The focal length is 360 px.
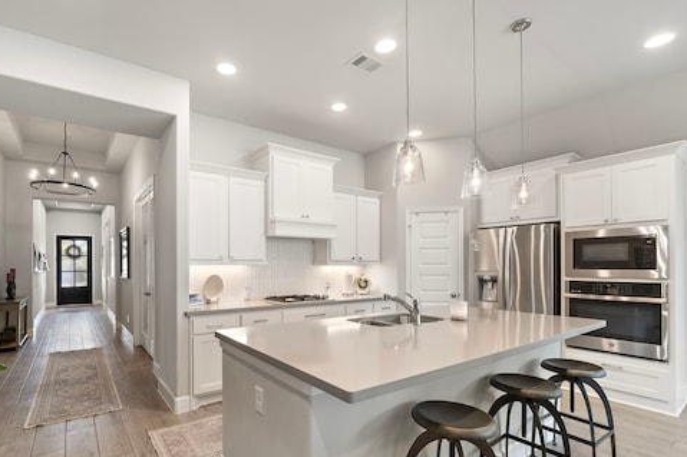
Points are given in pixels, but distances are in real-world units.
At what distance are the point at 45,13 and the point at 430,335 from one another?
3.33 m

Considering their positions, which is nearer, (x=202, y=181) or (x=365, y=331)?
(x=365, y=331)

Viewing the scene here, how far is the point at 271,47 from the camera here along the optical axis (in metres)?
3.06

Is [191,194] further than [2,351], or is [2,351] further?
[2,351]

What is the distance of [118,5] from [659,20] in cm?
380

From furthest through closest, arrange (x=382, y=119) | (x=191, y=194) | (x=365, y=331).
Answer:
(x=382, y=119)
(x=191, y=194)
(x=365, y=331)

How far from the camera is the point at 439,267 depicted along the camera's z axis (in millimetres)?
5081

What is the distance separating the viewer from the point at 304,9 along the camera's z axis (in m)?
2.64

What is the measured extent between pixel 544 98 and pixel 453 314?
2.75 metres

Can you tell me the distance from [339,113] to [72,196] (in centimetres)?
503

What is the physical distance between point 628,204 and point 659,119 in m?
0.93

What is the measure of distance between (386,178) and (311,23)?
3034 mm

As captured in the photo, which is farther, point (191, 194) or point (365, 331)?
point (191, 194)

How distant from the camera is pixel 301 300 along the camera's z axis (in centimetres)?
434

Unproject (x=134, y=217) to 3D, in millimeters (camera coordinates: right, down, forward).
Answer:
(-3410, -170, 5561)

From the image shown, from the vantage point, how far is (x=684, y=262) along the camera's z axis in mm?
3805

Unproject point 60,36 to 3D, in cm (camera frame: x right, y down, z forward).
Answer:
(-215, -144, 266)

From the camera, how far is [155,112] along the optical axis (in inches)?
126

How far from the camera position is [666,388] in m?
3.45

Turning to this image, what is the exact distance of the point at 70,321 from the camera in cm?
743

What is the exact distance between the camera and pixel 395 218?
5.40m

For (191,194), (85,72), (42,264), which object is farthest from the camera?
(42,264)

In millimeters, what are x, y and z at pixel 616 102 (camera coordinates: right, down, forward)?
(2717, -1241, 4180)
